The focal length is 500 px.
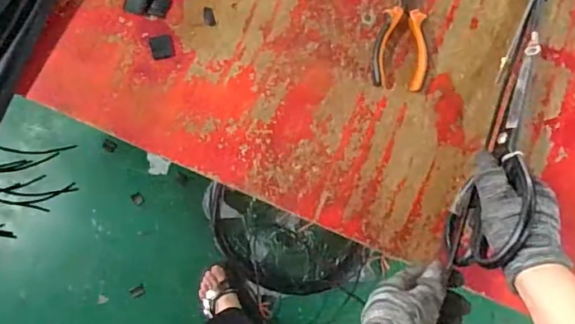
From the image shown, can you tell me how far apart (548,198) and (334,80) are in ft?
0.752

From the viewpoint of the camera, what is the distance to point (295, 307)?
128.1 cm

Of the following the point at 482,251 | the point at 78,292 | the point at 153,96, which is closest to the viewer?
the point at 482,251

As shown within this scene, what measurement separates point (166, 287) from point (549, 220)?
3.368 ft

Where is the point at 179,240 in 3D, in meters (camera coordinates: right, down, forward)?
(-0.284, 0.201, 1.316)

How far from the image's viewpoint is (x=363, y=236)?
538 millimetres

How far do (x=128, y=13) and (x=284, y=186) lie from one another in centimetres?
25.8

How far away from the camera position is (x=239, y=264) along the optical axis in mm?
1243

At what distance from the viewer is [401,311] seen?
0.432m

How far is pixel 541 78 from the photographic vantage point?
568 millimetres

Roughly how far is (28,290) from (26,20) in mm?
968

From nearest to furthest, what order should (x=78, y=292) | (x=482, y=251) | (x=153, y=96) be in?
(x=482, y=251)
(x=153, y=96)
(x=78, y=292)

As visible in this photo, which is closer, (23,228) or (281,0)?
(281,0)

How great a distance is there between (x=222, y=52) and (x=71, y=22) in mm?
175

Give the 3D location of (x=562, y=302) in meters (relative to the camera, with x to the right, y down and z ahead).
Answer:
(0.201, 0.102, 0.403)

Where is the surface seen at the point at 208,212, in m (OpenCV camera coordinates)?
(-0.201, 0.122, 1.261)

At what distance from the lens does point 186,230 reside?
52.34 inches

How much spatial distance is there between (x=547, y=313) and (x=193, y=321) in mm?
1029

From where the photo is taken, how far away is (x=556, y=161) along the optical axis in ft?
1.844

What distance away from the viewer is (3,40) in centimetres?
50.3

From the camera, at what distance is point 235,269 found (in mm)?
1239

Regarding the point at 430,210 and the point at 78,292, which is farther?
the point at 78,292

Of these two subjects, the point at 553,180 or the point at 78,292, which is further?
the point at 78,292
